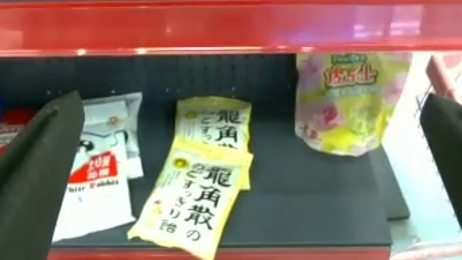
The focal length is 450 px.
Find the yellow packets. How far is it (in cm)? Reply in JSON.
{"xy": [206, 183], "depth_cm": 68.1}
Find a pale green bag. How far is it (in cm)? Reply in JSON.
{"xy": [353, 94], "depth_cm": 68.7}
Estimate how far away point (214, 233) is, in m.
0.627
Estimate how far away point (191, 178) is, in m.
0.688
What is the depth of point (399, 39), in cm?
33.4
